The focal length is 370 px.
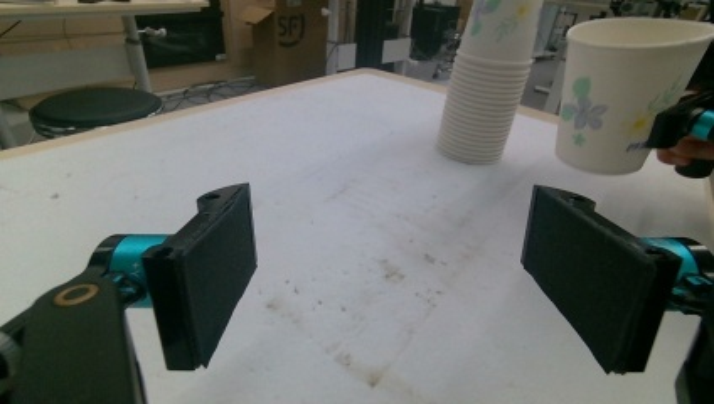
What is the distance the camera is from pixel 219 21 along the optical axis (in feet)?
8.239

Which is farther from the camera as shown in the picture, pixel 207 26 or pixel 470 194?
pixel 207 26

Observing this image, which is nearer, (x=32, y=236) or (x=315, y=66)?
(x=32, y=236)

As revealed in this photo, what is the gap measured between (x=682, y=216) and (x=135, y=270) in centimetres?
42.1

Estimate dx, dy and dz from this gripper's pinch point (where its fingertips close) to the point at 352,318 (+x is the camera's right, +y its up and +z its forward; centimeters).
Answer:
(-1.2, -5.7, 8.8)

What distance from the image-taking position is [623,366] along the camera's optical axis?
2.75 inches

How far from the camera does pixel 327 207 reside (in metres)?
0.292

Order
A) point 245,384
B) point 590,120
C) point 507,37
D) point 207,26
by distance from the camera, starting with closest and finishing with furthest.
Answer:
point 245,384
point 590,120
point 507,37
point 207,26

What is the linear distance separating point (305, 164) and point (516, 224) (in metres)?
0.195

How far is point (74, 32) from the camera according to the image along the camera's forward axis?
1679 millimetres

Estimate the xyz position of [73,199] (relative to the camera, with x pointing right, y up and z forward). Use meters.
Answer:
(-0.216, 0.002, 0.275)

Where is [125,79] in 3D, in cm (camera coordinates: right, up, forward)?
(-113.2, 59.6, 177.2)

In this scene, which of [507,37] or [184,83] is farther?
[184,83]

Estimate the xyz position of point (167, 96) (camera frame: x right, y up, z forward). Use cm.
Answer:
(-121.4, 67.3, 232.7)

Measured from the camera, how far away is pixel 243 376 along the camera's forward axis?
16.9cm

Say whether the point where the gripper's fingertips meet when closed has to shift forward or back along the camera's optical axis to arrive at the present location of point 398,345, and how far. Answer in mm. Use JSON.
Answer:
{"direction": "forward", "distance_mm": 76}

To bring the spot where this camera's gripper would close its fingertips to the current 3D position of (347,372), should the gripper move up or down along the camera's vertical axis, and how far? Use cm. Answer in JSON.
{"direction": "down", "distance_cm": 7.4}

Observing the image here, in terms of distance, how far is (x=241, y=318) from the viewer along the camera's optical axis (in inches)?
7.72

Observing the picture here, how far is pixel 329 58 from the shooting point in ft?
7.554

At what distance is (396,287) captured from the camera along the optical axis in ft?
0.737

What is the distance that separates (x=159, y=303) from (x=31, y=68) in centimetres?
189.2

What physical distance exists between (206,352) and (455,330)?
0.517ft

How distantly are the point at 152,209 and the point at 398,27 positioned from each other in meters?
2.834

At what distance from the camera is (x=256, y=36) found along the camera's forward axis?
2533 mm

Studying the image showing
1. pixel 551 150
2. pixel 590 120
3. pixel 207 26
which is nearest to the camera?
pixel 590 120

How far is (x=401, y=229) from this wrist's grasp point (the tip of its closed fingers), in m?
0.164

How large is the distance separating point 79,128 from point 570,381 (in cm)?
113.3
